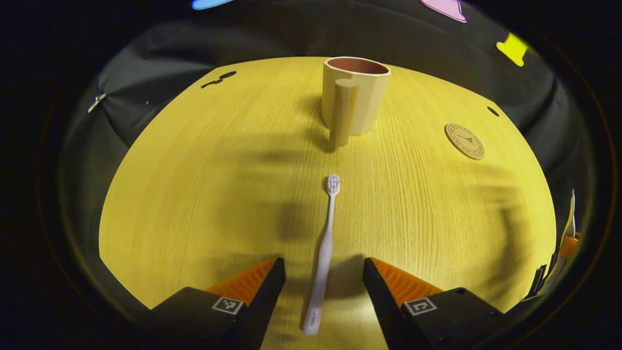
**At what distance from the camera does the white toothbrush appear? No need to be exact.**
139mm

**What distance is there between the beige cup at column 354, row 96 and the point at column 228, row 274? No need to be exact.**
212mm

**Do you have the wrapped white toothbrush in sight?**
No

